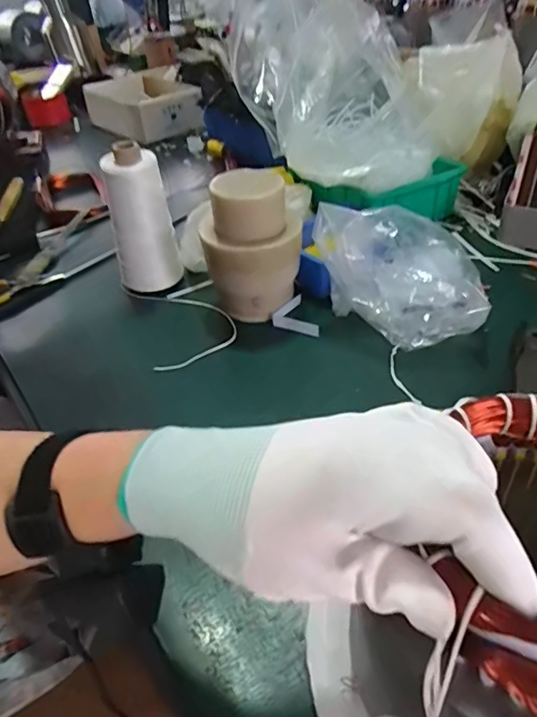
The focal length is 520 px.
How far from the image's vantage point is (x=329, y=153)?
68.0 centimetres

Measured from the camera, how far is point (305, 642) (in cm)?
33.8

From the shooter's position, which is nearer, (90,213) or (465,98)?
(465,98)

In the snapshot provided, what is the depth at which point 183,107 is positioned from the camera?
1.118m

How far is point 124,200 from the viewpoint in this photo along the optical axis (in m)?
0.594

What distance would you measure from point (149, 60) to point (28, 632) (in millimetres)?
1381

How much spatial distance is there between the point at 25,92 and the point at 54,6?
1.058ft

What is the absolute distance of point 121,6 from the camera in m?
1.561

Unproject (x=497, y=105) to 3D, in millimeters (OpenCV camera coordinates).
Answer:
(323, -357, 732)

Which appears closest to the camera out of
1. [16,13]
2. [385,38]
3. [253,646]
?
[253,646]

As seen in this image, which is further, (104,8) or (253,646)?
(104,8)

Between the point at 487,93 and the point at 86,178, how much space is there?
68.6 cm

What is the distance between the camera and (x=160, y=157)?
1113mm

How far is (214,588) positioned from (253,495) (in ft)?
0.667

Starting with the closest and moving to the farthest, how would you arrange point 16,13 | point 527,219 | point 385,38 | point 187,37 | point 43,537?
1. point 43,537
2. point 385,38
3. point 527,219
4. point 187,37
5. point 16,13

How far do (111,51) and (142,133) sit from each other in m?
0.615

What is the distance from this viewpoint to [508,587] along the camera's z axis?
0.173m

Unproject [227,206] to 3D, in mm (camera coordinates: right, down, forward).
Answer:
(-41, -154, 526)

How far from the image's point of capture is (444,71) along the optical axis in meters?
0.759

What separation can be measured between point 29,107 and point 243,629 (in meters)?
1.223

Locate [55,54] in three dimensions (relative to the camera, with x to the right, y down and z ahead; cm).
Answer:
(-57.9, -82.7, 141.2)

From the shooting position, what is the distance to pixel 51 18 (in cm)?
134.6

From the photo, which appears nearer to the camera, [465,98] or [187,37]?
[465,98]
